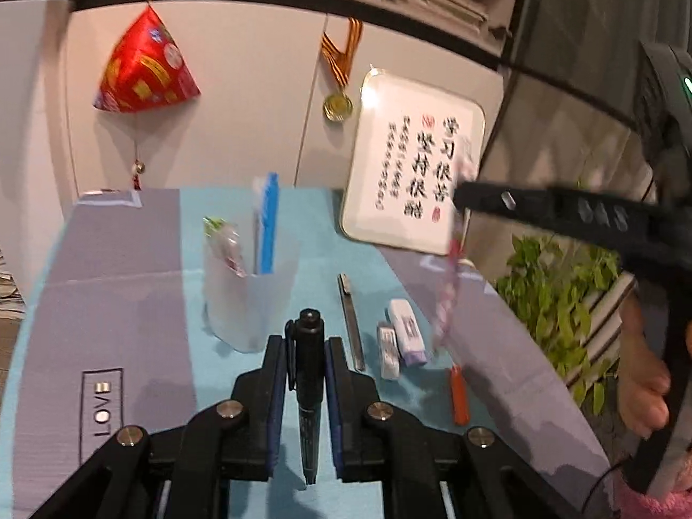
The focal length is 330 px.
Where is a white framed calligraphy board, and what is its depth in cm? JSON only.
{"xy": [413, 130], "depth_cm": 41.1}
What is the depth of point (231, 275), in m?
0.224
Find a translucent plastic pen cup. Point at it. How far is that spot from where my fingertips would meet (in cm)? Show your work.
Where the fingertips would meet: pixel (308, 349), depth ≈ 13.1 cm
Translucent plastic pen cup: pixel (247, 309), depth ≈ 24.5 cm
Forward = object depth - fingertip depth = 24.5 - 13.1 = 11.4 cm
Right of the fingertips ≈ -4.7 cm
Down from the fingertips ≈ 0.0 cm
Distance = √(forward² + right² + down²) = √(11.4² + (-4.7)² + 0.0²) = 12.3 cm
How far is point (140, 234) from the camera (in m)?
0.374
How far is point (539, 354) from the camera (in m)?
0.334
